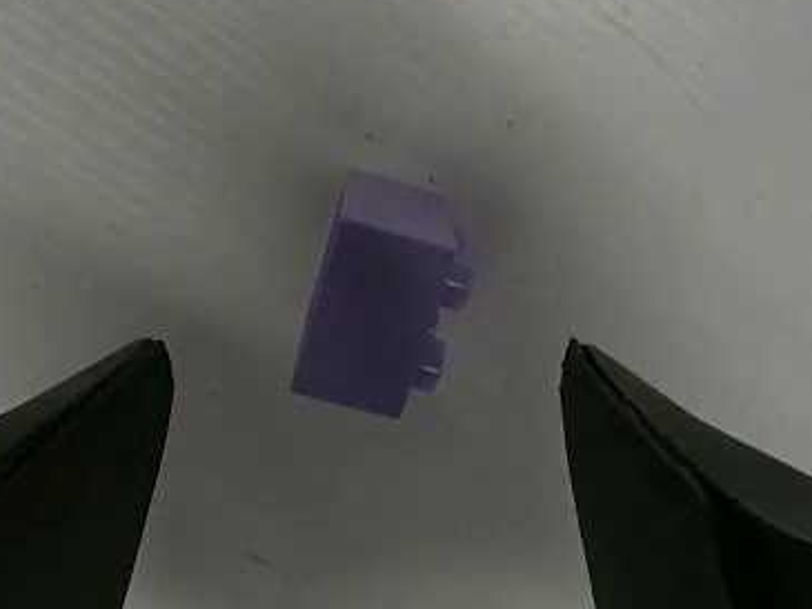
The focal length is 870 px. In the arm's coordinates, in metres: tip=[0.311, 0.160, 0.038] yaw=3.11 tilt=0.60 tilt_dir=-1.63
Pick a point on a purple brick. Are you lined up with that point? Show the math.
Purple brick: at (392, 265)
Spot straight below the gripper: (364, 363)
Offset right in the image ≈ 0.004 m
Offset up in the image ≈ 0.019 m
Image right, in the arm's axes = (cos(yaw), sin(yaw)) = (cos(3.11), sin(3.11)) = (-1.000, 0.032)
Image up, in the arm's axes = (-sin(yaw), cos(yaw)) = (-0.032, -1.000)
Move = offset right · image right + offset up · image up = 0.004 · (-1.000, 0.032) + 0.019 · (-0.032, -1.000) = (-0.005, -0.019) m
Goal = tip + move = (0.311, 0.160) + (-0.005, -0.019) = (0.306, 0.141) m
Length of the move = √((-0.005)² + (-0.019)²) = 0.01965 m
Lined up (within 0.02 m)? 0.01965 < 0.02, so yes
